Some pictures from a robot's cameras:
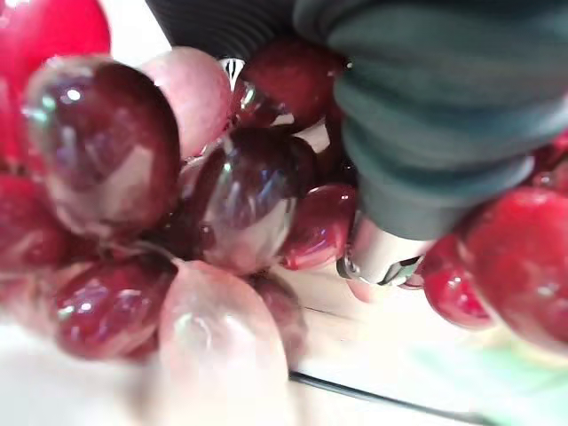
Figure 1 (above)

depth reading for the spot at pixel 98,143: 67 mm.
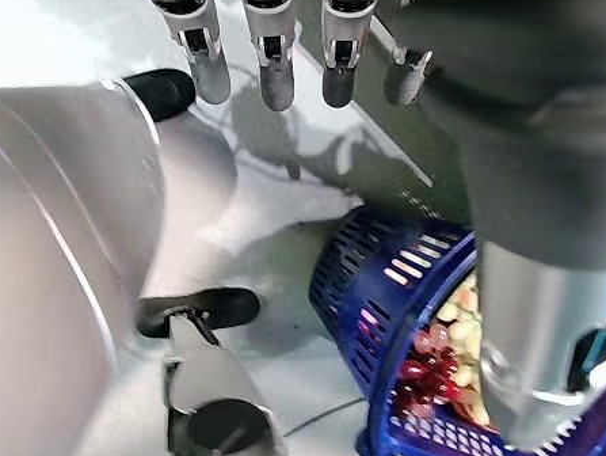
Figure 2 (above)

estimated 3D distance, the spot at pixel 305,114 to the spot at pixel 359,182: 152 mm.
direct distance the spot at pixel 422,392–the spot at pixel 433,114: 520 mm.
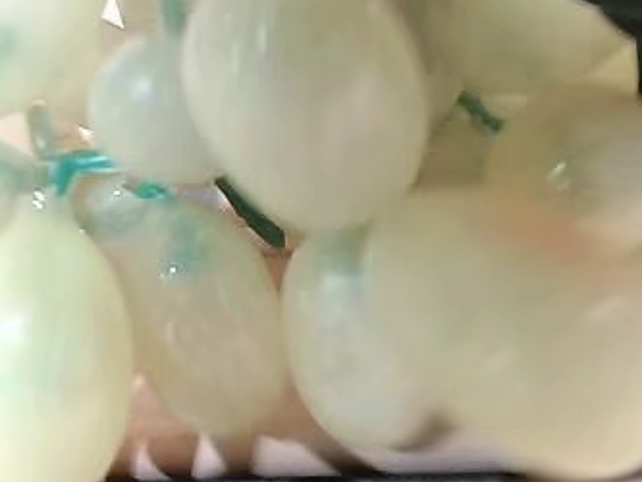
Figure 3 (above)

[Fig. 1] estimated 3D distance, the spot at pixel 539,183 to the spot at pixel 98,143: 103 mm.
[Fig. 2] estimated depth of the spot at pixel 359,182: 731 mm.
